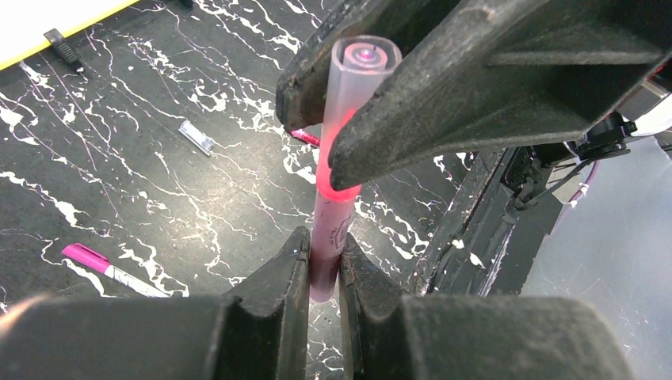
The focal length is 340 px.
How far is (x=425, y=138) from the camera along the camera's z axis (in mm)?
71

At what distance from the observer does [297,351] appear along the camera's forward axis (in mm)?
80

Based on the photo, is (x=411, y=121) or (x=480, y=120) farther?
(x=480, y=120)

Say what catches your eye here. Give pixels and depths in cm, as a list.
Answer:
- small grey cap [195,136]: 38.1 cm
- pink pen [326,238]: 11.2 cm

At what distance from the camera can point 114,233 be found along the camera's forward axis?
1.118 feet

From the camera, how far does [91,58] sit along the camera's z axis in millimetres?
370

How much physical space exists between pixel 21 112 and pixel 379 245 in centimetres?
40.9

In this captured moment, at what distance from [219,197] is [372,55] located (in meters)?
0.35

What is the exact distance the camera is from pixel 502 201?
20.06 inches

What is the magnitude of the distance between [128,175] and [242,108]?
0.481ft

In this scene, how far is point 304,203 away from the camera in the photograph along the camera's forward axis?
1.350 feet

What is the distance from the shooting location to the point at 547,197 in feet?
1.76

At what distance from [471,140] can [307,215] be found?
33.7 centimetres

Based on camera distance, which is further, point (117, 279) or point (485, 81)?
point (117, 279)

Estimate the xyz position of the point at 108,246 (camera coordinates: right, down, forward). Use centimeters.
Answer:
(-22.0, 5.3, 33.7)

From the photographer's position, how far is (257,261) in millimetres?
379

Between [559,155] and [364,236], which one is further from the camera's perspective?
[559,155]

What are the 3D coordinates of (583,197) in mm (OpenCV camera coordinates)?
(424, 7, 566)
